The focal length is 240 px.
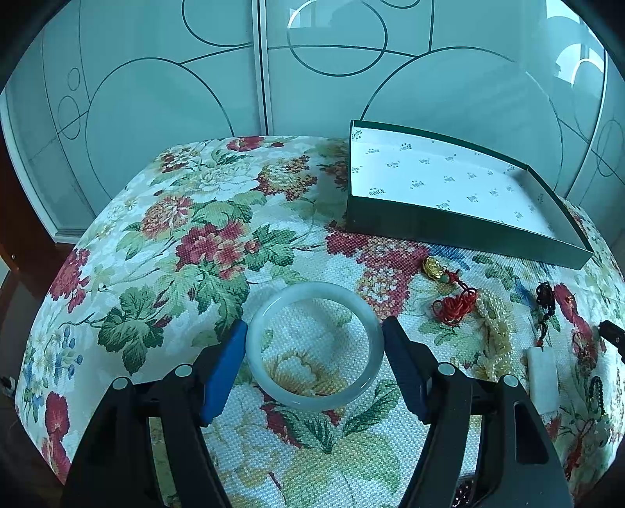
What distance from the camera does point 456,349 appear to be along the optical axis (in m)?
0.127

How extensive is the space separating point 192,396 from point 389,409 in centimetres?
9.8

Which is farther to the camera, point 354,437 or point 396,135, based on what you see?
point 396,135

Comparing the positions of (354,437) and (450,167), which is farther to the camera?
(450,167)

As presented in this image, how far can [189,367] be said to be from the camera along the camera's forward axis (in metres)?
0.071

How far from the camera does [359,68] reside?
27.6 cm

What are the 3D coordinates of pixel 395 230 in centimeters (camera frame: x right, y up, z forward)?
(6.3, 2.4, 18.2)

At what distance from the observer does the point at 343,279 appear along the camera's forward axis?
163 millimetres

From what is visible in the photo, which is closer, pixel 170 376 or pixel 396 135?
pixel 170 376

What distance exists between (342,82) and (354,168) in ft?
0.574

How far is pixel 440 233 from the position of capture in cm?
17.5

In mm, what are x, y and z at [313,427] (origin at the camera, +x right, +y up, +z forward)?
(-1, -85, 102)

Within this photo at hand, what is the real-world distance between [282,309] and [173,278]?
92 millimetres

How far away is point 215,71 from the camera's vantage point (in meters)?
0.286

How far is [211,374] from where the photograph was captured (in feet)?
0.230

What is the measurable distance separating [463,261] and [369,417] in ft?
0.474

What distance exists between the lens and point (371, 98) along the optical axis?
31.2cm

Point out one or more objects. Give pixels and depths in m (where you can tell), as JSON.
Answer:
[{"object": "pale jade bangle", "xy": [315, 346]}, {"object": "dark green shallow box", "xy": [465, 229], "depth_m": 0.166}]
